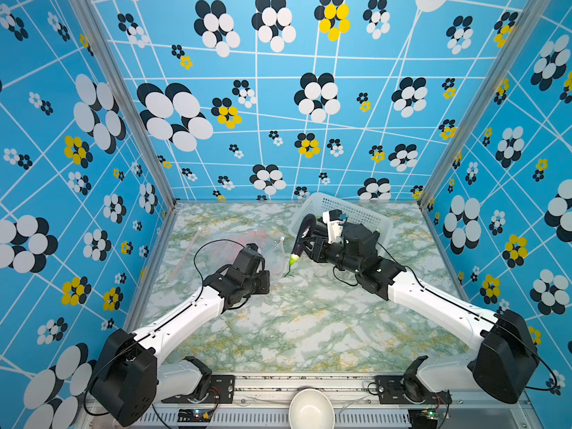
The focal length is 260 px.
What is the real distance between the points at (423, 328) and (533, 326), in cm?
27.3
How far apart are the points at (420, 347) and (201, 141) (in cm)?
105.3
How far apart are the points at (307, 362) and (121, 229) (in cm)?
76.3
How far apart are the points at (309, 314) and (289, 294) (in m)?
0.098
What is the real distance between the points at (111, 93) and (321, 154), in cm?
76.8
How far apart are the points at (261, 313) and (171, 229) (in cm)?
56.8
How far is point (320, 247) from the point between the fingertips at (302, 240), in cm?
11.0
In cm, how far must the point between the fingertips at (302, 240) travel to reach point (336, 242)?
11.1
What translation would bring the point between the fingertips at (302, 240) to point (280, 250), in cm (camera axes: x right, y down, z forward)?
-6.5, 4.0, 10.4
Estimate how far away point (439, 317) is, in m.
0.488
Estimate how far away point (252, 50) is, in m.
0.802
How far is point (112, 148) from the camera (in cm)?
85.1
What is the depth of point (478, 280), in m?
0.931
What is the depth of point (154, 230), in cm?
114.5
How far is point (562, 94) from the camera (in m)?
0.647
